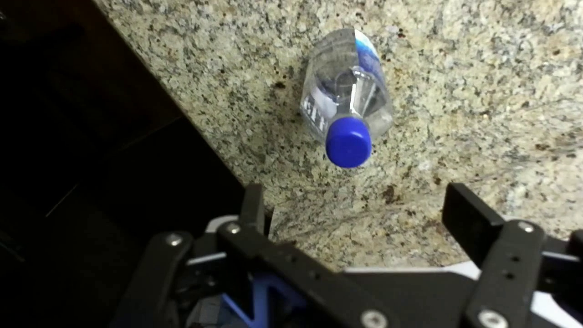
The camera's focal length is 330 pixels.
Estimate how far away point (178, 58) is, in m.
0.380
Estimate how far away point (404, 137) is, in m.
0.410
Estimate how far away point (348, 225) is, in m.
0.367
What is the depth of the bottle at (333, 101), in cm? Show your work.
True span ≈ 6.7 cm
Endpoints: (301, 110), (386, 88)
Apparent span = √((386 − 301)² + (110 − 88)²) = 88 px
Depth = focal length × true span ÷ apparent span = 330 × 6.7 ÷ 88 = 25.1 cm
